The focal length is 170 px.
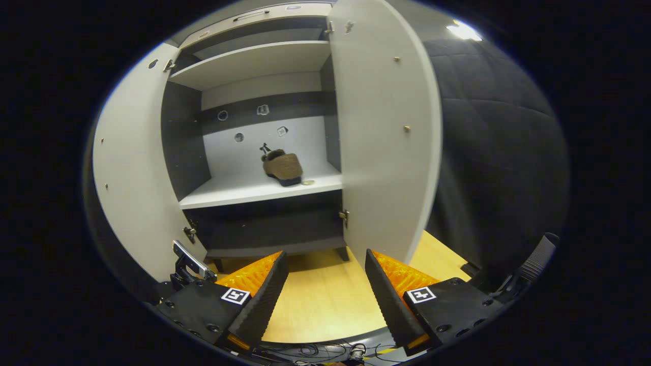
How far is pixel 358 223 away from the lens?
1.094 ft

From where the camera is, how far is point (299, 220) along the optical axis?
54.9 cm

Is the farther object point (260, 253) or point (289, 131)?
point (289, 131)

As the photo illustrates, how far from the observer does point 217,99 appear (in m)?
0.448

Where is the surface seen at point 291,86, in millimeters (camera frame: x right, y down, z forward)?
(-135, -448, 513)

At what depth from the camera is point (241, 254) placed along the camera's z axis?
14.80 inches

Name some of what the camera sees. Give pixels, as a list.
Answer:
- open cabinet (254, 61)

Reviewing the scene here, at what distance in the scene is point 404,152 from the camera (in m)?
0.167

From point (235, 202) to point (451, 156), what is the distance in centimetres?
99.4

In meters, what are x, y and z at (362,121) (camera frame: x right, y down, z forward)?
(0.060, -0.120, 0.239)

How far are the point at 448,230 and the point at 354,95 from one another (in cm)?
96.3

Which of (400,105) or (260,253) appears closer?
(400,105)

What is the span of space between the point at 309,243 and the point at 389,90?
0.436 meters

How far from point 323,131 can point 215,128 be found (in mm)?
444

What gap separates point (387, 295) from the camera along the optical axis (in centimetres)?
7.4

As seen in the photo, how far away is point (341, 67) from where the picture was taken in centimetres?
24.9

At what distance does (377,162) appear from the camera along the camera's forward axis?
9.00 inches

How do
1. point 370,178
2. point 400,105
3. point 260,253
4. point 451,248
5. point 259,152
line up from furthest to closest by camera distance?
point 451,248
point 259,152
point 260,253
point 370,178
point 400,105
